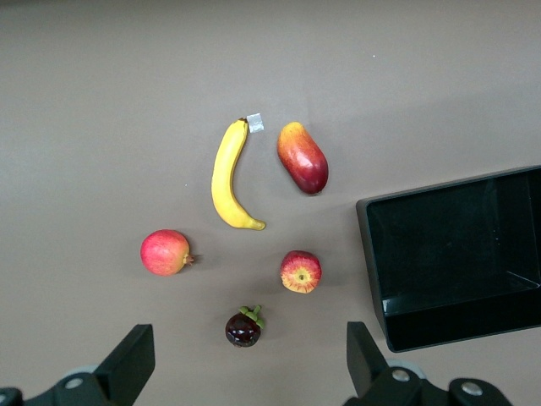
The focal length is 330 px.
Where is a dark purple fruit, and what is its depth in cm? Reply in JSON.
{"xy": [243, 328], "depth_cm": 55.0}
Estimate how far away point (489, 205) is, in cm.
56.8
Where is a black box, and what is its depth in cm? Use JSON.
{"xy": [371, 255], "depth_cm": 48.7}
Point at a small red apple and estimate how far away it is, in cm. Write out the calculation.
Pixel: (300, 271)
Opposite edges: (295, 292), (305, 252)
Apparent span = sqrt((305 - 295)^2 + (292 - 252)^2) = 41 px
Actual span: about 6.5 cm
Depth = focal length * actual span / apparent span = 330 * 6.5 / 41 = 52.3 cm
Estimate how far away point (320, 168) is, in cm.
51.7
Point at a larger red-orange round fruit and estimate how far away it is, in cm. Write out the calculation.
Pixel: (165, 252)
Opposite edges: (141, 261), (188, 244)
Apparent span = sqrt((188 - 141)^2 + (261 - 244)^2) = 50 px
Actual span: about 7.9 cm
Depth = focal length * actual span / apparent span = 330 * 7.9 / 50 = 52.1 cm
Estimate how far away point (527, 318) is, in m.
0.50
